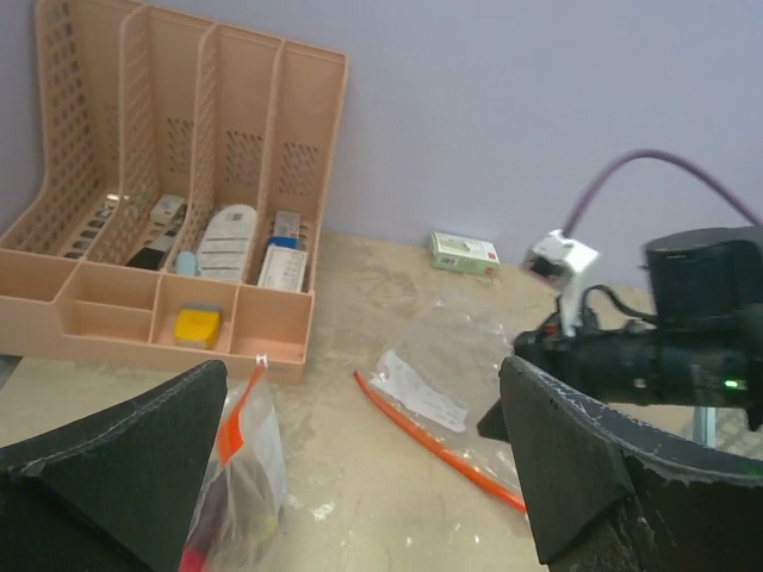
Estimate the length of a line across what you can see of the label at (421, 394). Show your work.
Actual size ≈ 12.2 cm
Edge pixels: (378, 365), (464, 423)
Size in the image = √((464 - 378)² + (423 - 365)²) = 104 px
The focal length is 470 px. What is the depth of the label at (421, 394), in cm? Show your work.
Depth = focal length · actual size / size in the image = 470 · 12.2 / 104 = 55.1 cm
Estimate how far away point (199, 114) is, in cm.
55.2
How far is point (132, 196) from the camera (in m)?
0.594
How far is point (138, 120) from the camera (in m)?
0.576
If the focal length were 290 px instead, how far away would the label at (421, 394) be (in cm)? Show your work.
Depth = focal length · actual size / size in the image = 290 · 12.2 / 104 = 34.0 cm
